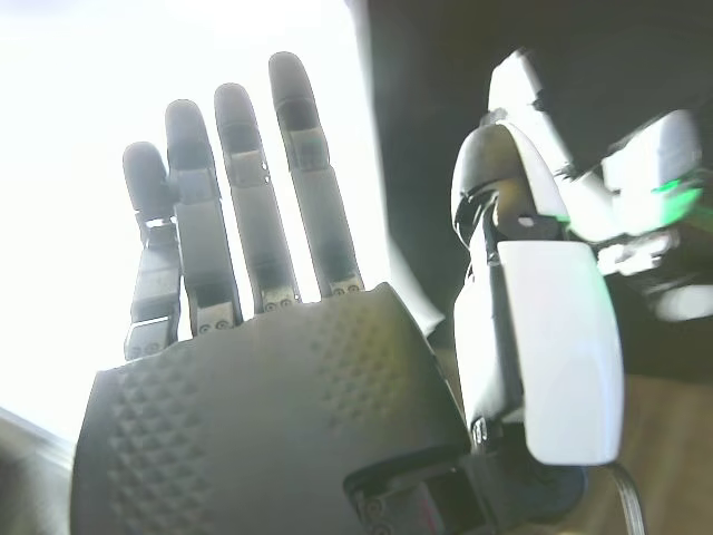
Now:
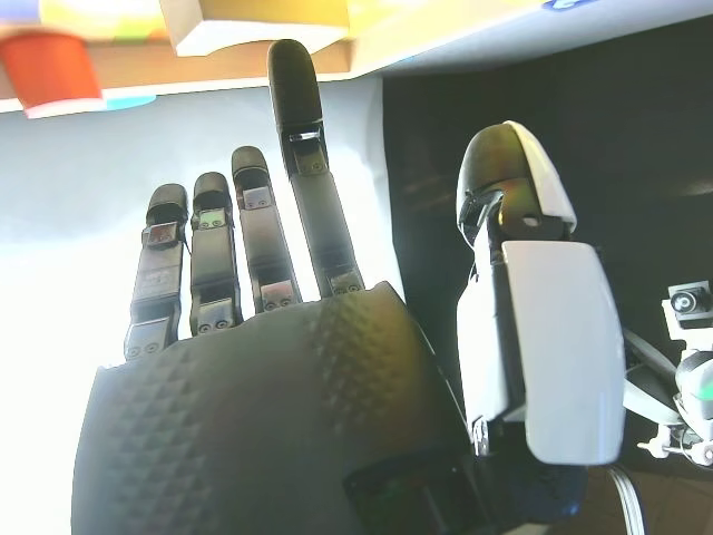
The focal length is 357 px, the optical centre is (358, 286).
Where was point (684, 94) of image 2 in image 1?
out of view
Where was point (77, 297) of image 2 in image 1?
[116, 73]
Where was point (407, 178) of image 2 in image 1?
[446, 19]
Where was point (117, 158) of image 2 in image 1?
out of view
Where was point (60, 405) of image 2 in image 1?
[97, 186]
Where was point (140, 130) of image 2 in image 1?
out of view
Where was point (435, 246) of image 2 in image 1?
[463, 100]
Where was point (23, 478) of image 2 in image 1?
[61, 256]
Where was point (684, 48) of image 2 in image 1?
out of view
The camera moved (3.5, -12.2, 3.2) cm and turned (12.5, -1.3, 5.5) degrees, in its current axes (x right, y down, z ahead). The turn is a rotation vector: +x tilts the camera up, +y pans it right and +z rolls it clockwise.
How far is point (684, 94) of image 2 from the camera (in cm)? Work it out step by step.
In image 1: out of view, so can't triangulate
Depth by eye ≈ 38.4 cm
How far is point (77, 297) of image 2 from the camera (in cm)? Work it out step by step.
In image 1: (116, 73)
Lens distortion: too large to triangulate
Depth by eye ≈ 34.8 cm
